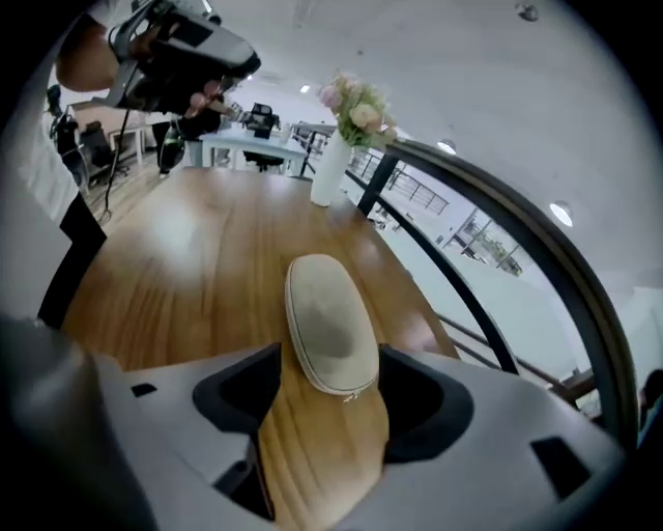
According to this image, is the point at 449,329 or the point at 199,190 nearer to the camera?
the point at 199,190

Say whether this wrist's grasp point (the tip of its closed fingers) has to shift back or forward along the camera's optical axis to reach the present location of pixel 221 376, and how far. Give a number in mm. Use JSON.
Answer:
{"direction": "back", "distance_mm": 62}

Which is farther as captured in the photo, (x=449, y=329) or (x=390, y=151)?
(x=449, y=329)

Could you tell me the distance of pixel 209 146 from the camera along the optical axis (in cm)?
73.9

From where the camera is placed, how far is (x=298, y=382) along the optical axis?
0.127 metres

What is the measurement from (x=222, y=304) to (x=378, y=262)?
0.288m

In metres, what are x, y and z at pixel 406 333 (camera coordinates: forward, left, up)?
(0.220, -0.119, -0.100)

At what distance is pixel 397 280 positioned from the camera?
1.012 feet

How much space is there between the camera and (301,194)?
44.2 cm

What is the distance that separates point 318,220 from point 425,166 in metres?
0.329

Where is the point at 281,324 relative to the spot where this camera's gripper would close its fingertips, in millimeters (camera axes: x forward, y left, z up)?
(55, 45, -7)

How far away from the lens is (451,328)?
1326 mm

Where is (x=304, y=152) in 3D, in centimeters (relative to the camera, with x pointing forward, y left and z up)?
(100.4, 19.0, 85.4)

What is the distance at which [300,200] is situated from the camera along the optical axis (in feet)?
1.341

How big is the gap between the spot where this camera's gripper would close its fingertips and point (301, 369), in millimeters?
58

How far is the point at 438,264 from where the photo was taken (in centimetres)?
34.0

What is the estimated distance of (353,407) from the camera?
0.413 ft

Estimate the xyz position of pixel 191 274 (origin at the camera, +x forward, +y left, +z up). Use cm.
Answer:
(15.3, 16.6, -0.7)

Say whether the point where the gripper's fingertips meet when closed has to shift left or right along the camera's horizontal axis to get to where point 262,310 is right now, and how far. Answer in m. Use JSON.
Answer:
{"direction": "left", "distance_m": 0.067}

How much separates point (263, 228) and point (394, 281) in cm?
26.7

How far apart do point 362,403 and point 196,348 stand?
16.9 centimetres

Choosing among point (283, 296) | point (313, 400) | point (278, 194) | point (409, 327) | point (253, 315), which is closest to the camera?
point (313, 400)

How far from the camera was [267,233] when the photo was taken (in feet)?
0.842

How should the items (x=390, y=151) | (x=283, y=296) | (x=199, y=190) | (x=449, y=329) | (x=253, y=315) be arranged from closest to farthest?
(x=253, y=315) → (x=283, y=296) → (x=199, y=190) → (x=390, y=151) → (x=449, y=329)

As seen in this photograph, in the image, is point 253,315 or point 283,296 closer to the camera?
point 253,315

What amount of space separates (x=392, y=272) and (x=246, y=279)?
27.5cm

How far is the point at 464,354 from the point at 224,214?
1989 millimetres
